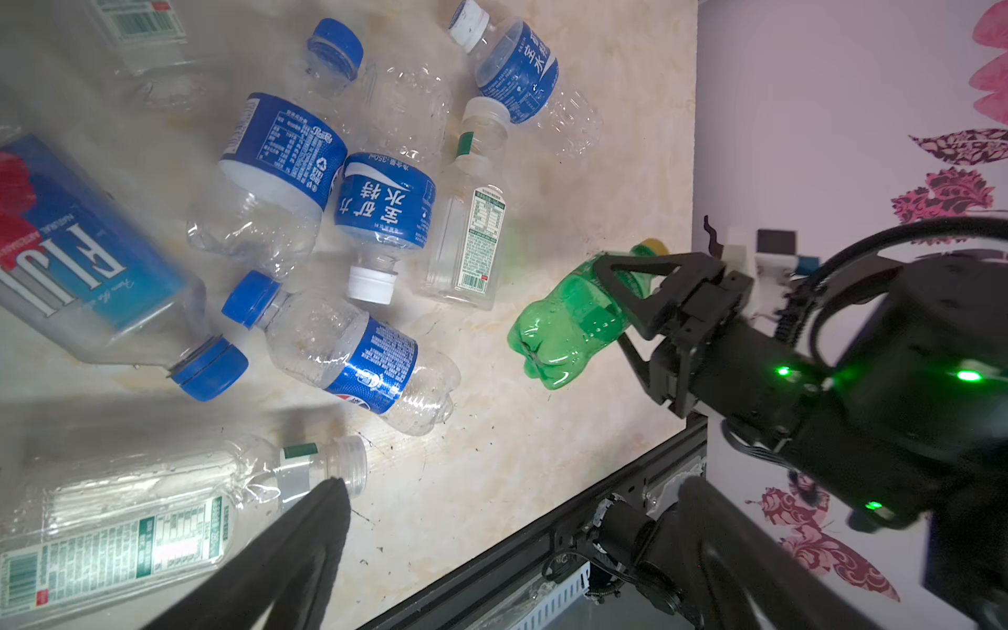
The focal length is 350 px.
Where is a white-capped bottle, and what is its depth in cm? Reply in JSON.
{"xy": [474, 200], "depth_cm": 26.8}
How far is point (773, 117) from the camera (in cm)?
55.3
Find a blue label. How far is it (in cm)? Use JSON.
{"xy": [373, 379], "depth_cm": 23.1}
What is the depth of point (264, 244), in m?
0.192
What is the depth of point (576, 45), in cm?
40.6
